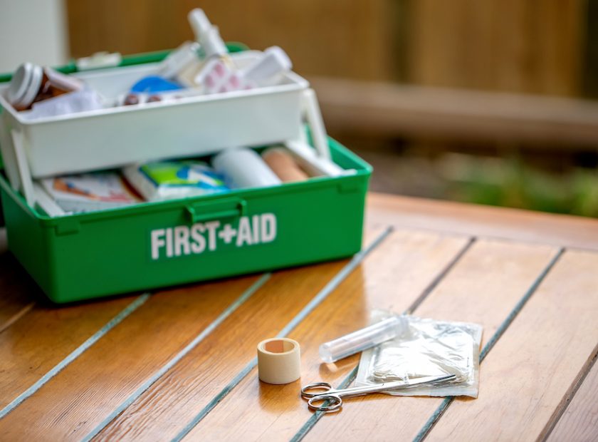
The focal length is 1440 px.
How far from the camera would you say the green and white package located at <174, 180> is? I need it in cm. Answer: 131 centimetres
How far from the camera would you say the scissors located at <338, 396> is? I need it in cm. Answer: 112 centimetres
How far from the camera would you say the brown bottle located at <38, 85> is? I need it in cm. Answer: 132 centimetres
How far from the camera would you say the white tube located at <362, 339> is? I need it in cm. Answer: 120 centimetres
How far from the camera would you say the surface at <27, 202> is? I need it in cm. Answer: 127 centimetres
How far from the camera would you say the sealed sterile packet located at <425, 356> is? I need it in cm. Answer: 118 centimetres
